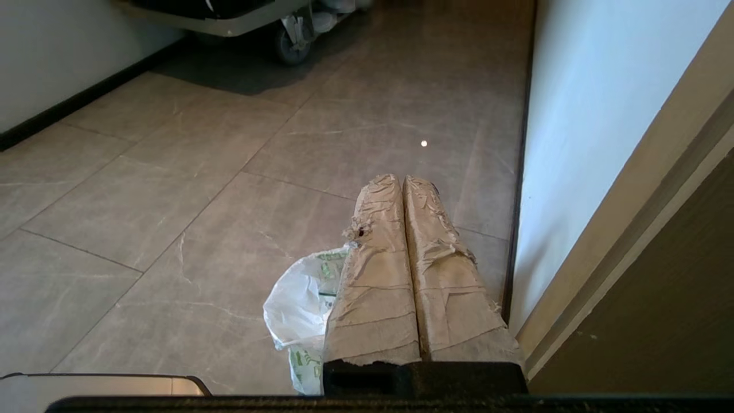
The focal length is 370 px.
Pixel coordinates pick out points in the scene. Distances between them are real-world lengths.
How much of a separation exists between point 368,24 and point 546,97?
136.8 cm

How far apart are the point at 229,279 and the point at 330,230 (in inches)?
10.90

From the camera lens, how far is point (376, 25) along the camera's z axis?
82.22 inches

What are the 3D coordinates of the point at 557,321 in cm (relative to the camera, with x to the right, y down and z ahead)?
(23.0, 13.8, 44.7)

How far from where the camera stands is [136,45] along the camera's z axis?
1574mm

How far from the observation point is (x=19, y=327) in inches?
30.78

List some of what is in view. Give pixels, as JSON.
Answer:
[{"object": "wall", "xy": [573, 115]}]

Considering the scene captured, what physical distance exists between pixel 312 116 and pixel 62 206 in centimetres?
82.2

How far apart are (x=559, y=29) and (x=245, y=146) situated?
3.516ft

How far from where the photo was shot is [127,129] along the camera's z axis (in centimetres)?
131.6

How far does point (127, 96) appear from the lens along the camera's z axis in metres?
1.492

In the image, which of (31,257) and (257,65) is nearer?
(31,257)

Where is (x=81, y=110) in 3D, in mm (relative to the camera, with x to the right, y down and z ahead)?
(-1090, -372, 1407)

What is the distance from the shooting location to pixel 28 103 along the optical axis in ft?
4.130

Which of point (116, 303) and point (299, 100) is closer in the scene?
point (116, 303)

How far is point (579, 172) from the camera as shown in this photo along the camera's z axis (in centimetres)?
55.4

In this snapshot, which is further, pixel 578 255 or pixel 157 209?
pixel 157 209

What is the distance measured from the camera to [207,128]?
1331 millimetres
